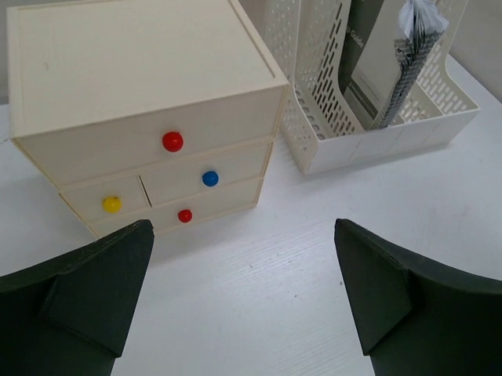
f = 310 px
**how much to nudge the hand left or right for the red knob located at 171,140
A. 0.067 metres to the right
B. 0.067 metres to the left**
B. 0.067 metres to the left

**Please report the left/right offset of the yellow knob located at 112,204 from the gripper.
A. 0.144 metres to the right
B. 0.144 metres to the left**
B. 0.144 metres to the left

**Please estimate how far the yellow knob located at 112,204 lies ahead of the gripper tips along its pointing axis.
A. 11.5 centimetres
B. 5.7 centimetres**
A. 11.5 centimetres

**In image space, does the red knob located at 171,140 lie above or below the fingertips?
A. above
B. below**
A. above

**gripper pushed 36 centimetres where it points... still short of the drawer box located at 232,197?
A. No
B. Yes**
A. No

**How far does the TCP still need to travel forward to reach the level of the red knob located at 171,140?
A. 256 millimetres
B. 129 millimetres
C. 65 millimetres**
B. 129 millimetres

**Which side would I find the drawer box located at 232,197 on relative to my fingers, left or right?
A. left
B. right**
A. left

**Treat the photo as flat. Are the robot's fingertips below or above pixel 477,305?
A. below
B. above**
B. above

